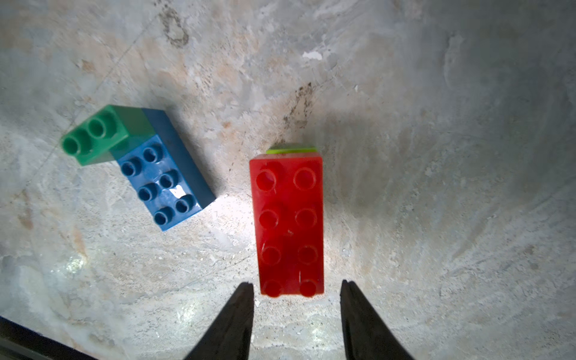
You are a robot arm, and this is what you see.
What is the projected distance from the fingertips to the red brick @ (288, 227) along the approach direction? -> 1.3 centimeters
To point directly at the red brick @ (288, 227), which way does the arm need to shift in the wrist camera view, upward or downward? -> up
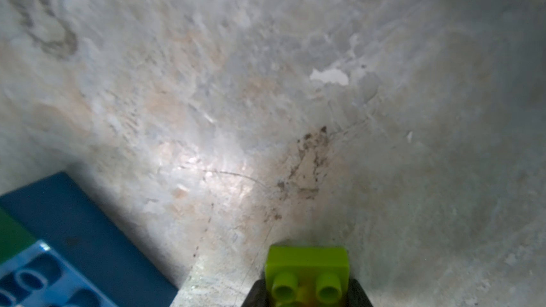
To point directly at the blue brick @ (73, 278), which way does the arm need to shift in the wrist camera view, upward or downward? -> up
